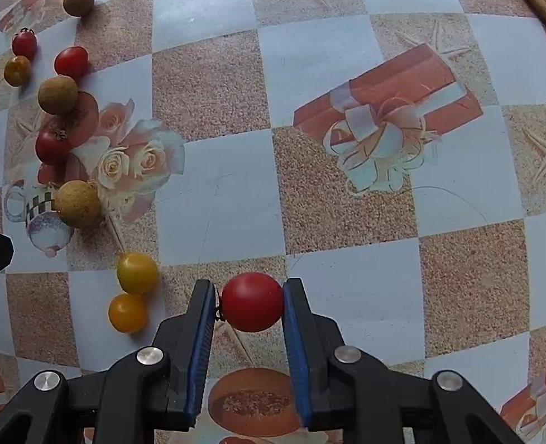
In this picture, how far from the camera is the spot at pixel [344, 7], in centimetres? Approx. 16.8 cm.
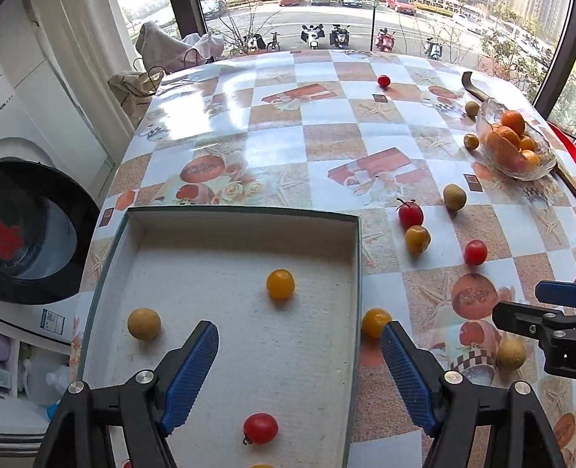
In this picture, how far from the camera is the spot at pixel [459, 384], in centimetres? Approx. 5.8 cm.
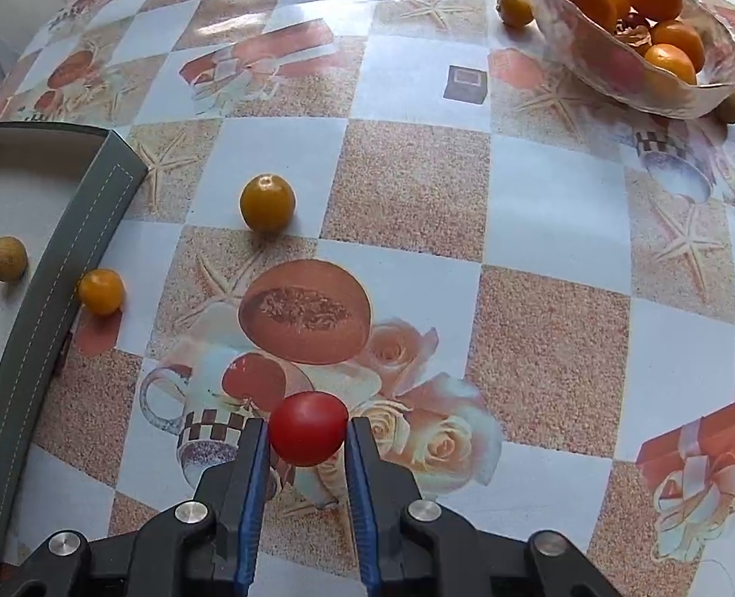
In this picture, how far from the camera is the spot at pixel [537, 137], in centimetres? Approx. 17.2 cm.
